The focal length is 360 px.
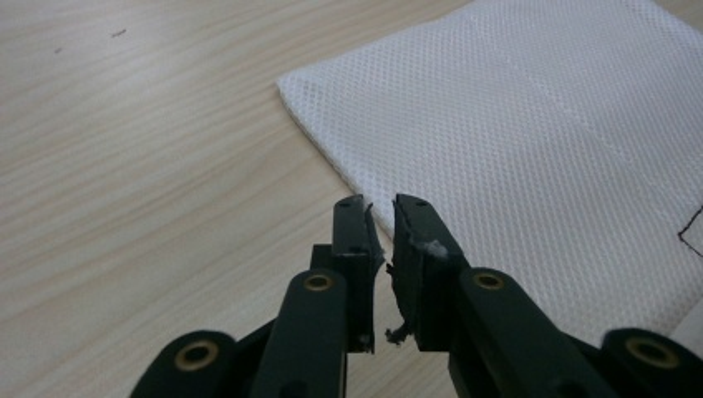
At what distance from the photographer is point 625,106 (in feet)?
0.710

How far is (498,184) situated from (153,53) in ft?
0.670

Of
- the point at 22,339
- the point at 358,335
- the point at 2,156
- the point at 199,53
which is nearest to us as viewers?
the point at 358,335

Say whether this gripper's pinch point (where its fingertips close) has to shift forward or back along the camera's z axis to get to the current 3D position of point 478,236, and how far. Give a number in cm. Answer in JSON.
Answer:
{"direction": "forward", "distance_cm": 5.4}

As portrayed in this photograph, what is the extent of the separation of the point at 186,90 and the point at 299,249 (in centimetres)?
11.1

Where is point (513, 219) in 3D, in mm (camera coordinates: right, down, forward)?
(78, 10, 174)

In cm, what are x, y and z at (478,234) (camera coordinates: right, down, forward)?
(5.9, 1.6, 16.8)

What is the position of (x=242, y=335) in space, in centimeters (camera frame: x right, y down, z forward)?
(-4.2, 5.2, 13.7)

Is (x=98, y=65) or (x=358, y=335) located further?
(x=98, y=65)

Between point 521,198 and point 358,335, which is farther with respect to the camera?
point 521,198

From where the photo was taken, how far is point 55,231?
5.91 inches

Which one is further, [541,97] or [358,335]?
[541,97]

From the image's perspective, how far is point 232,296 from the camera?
14.5 centimetres

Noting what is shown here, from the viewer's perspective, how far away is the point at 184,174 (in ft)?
0.555

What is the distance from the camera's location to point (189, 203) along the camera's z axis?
0.162 m

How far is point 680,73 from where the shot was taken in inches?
9.29

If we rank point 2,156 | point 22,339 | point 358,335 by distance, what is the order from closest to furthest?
point 358,335, point 22,339, point 2,156

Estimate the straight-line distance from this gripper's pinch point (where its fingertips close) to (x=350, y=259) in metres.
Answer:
0.040

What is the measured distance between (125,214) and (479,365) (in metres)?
0.155

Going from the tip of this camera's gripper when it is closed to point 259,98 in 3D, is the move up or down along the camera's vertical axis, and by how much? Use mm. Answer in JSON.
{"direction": "up", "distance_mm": 62}

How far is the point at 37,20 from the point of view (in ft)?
0.685

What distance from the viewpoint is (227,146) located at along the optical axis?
17.9 centimetres

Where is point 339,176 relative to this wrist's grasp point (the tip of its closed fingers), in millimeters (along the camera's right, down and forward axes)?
(-16, -19, 63)

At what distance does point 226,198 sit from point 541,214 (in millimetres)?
152

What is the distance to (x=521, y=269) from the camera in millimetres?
162

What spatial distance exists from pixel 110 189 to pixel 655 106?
306 mm

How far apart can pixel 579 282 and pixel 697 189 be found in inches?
3.85
